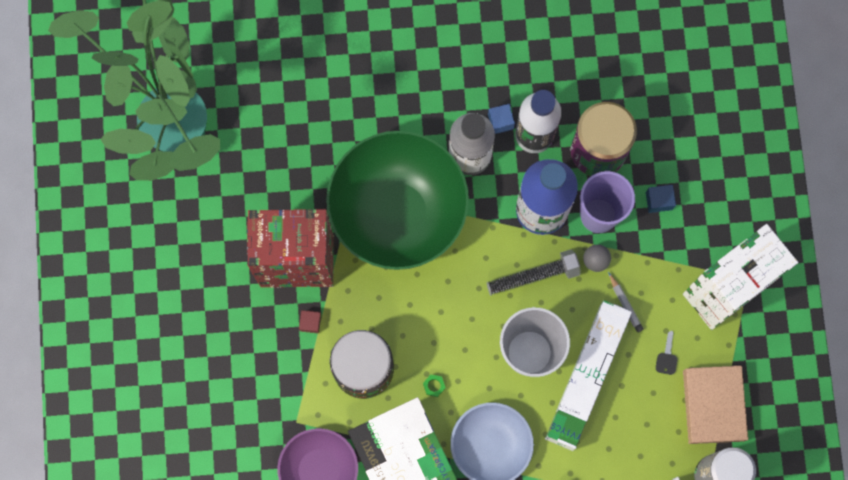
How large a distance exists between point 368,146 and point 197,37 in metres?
0.289

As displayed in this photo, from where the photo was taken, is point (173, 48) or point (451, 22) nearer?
point (173, 48)

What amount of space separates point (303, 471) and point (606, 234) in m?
0.497

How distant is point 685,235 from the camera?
213.6 centimetres

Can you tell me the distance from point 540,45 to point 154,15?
0.585 meters

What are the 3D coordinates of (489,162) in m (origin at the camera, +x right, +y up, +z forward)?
(0.086, 0.102, 2.150)

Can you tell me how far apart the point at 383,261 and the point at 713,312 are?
0.421 metres

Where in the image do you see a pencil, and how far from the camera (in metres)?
(626,304), 2.108 metres

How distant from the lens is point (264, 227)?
6.458 ft

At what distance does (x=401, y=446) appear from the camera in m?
2.023

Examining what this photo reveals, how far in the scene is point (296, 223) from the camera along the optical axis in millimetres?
1969

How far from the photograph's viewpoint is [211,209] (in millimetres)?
2143

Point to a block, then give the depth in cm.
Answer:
(660,198), 211.4 cm

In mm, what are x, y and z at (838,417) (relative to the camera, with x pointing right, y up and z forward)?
(743, -318, 2934)

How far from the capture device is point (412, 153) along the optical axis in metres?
2.125

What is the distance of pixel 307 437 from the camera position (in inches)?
81.28

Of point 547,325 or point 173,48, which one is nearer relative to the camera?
point 173,48

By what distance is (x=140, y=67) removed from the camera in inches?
85.82

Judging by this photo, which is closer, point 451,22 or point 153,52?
point 153,52
